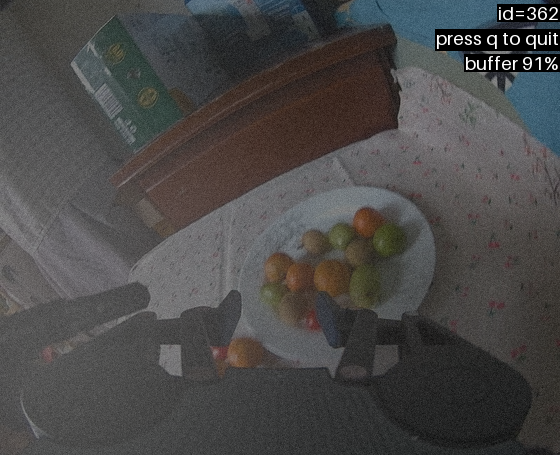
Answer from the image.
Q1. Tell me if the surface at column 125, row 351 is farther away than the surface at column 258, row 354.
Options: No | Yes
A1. No

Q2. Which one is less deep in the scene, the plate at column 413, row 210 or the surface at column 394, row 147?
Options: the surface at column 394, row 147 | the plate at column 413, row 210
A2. the plate at column 413, row 210

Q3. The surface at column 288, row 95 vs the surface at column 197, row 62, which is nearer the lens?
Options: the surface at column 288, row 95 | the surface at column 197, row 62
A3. the surface at column 288, row 95

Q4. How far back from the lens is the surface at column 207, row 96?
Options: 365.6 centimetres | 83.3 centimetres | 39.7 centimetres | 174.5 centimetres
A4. 39.7 centimetres

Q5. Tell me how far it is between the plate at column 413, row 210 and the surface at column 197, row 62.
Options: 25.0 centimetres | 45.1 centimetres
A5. 45.1 centimetres

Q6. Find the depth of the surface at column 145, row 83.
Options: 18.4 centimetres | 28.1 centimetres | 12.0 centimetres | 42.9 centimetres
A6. 28.1 centimetres

